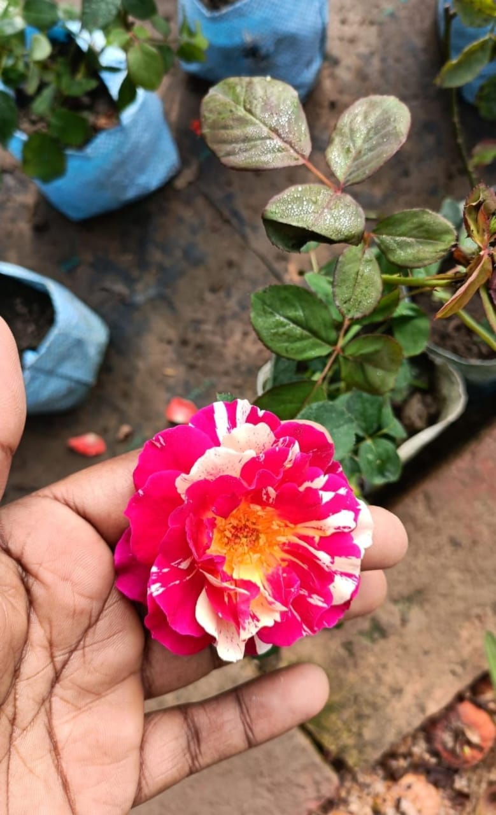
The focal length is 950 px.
Planning a pinch grasp on the blue plastic grow bag at [113, 151]: how wide is it (cm)?

In reality, the blue plastic grow bag at [113, 151] is 15.3 cm wide.

Find which of the potted plant at [345, 293] and the blue plastic grow bag at [113, 151] lies farther from the camera.

As for the potted plant at [345, 293] and the blue plastic grow bag at [113, 151], the farther away is the blue plastic grow bag.

